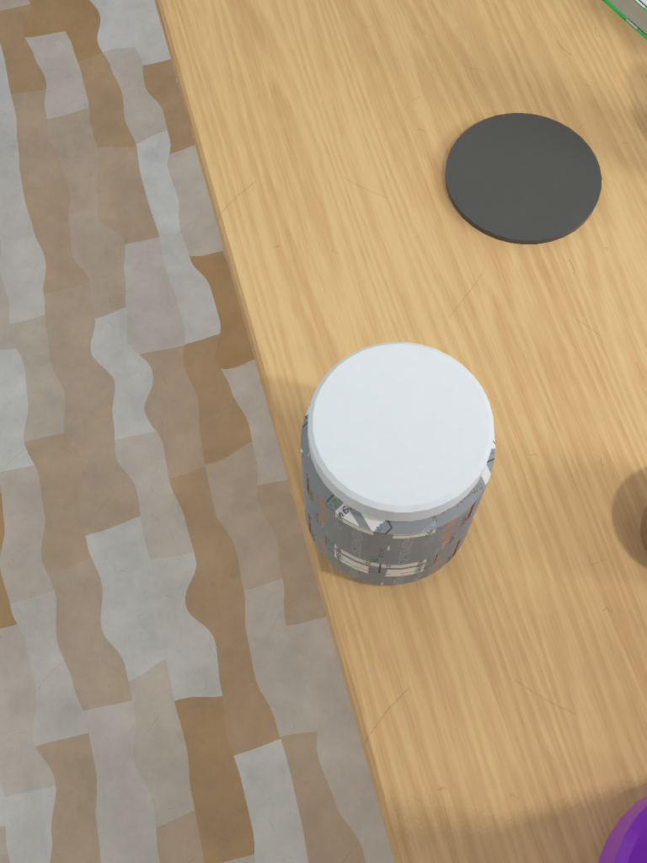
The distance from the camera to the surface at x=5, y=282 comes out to 1329 millimeters.
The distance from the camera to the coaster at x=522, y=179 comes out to 574 millimeters.
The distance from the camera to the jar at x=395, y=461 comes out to 401 millimeters.
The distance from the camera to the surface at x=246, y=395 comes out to 1263 millimeters.
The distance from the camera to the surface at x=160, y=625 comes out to 1150 millimeters.
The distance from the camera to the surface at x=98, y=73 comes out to 1466 millimeters.
